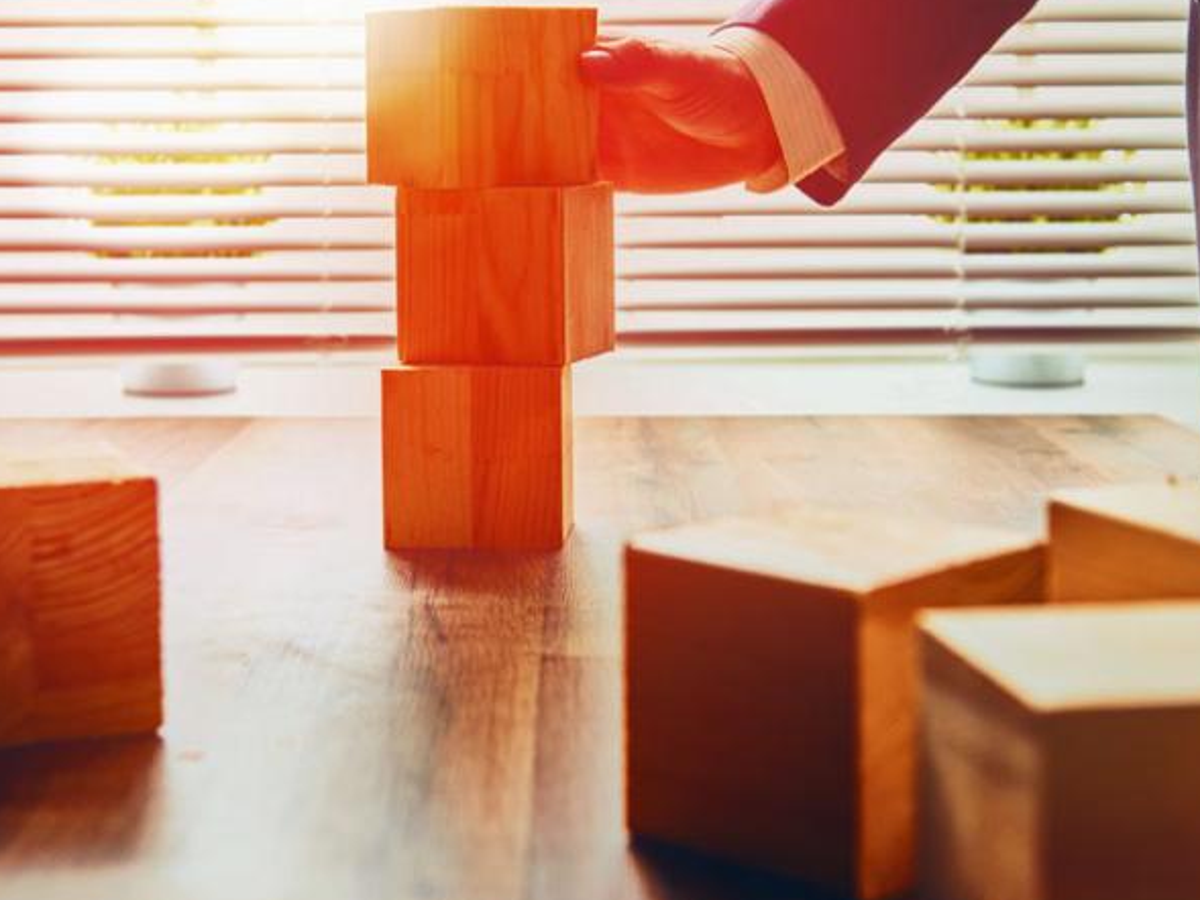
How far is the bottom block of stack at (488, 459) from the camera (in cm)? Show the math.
Edges: (380, 459), (573, 459)
True size ≈ 14.7 cm
Apparent size = 573 − 380 = 193 px
Focal length ≈ 1630 px
Distance from the camera = focal length × true size / apparent size = 1630 × 14.7 / 193 = 124.2 cm
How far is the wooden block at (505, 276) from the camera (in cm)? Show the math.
Edges: (395, 276), (615, 276)
True size ≈ 17.1 cm
Apparent size = 615 − 395 = 220 px
Distance from the camera = focal length × true size / apparent size = 1630 × 17.1 / 220 = 126.7 cm
